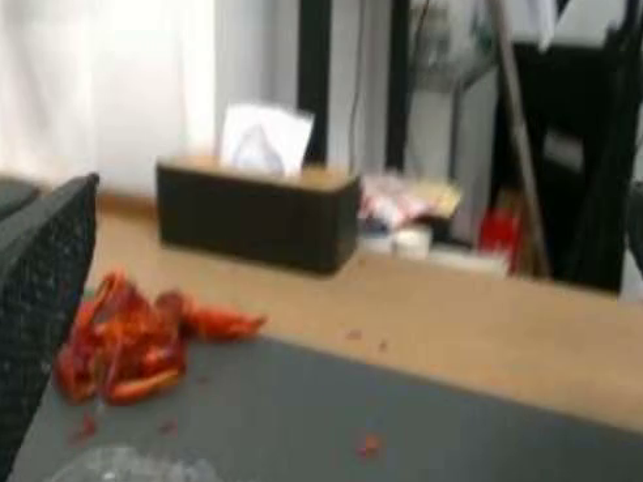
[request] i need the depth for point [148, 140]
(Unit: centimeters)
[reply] Roughly 84.7 cm.
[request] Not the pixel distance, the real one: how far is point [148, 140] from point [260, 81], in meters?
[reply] Somewhere around 0.185 m.
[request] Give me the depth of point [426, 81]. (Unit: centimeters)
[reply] 176.7 cm or so.
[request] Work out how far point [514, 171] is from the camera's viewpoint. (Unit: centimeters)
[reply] That's 268.3 cm.
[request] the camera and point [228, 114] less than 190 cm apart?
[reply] Yes.
